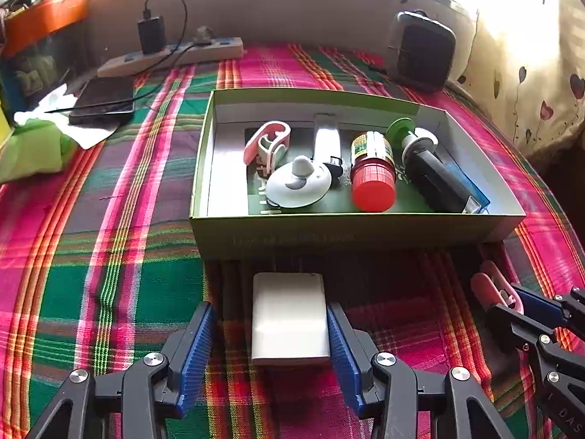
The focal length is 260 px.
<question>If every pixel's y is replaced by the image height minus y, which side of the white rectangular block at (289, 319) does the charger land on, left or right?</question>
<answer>left</answer>
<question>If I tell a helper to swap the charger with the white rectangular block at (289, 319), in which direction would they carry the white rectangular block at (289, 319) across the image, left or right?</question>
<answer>left</answer>
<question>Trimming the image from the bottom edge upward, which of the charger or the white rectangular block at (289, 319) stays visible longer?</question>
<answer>the charger</answer>
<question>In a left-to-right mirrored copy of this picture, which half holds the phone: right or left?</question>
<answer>right</answer>
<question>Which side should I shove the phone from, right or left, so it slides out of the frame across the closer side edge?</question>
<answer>right</answer>
